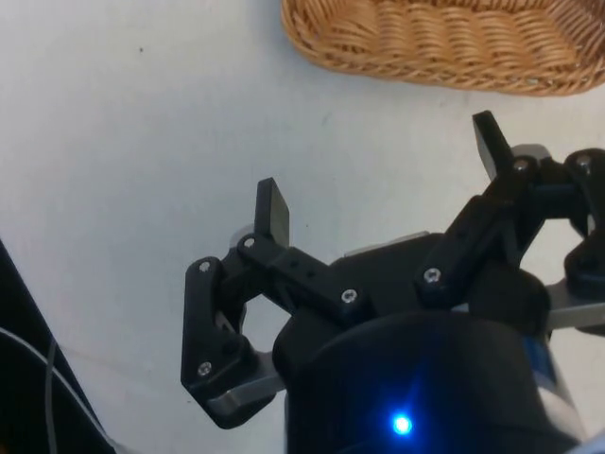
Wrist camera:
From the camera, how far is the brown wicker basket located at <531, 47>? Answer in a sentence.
The brown wicker basket located at <531, 47> sits 33.1 centimeters from the camera.
